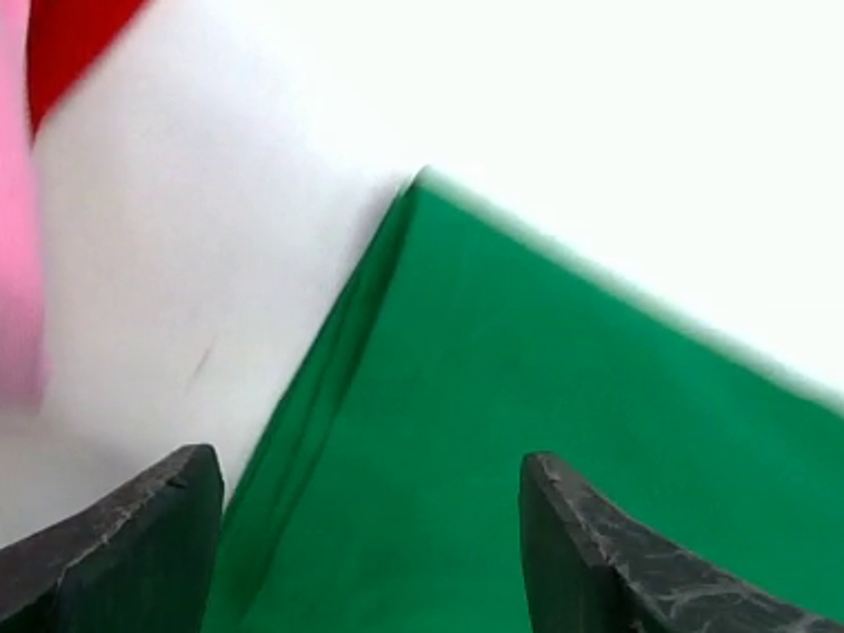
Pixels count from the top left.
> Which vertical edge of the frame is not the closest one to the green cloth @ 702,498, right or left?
left
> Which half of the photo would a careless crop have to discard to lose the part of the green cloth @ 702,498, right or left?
right
